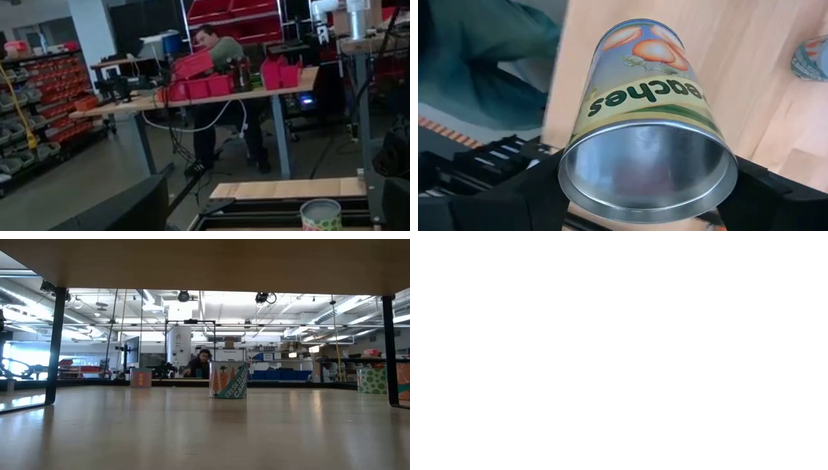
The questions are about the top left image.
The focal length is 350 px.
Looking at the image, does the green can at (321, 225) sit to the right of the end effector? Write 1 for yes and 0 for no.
1
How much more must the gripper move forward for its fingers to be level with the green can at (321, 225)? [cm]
35.6 cm
